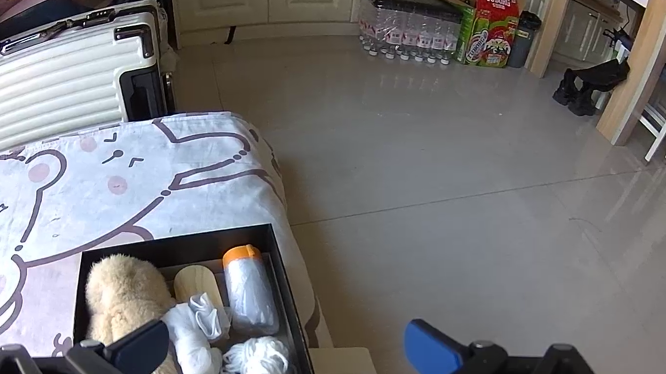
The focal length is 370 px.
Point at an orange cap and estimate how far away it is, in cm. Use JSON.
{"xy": [239, 252], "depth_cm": 37.1}
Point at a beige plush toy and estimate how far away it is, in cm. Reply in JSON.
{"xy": [128, 294], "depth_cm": 29.7}
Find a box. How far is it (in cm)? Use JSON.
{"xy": [491, 13], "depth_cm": 114.0}
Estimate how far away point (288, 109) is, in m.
0.97
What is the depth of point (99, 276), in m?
0.30
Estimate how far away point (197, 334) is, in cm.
29.1
